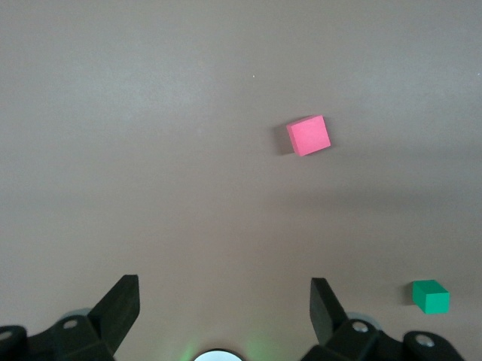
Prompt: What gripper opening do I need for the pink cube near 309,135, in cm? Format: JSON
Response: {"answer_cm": 6.5}

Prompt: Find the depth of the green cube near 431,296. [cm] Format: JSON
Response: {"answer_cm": 61.6}

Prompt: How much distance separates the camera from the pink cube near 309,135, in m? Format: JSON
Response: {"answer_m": 0.536}

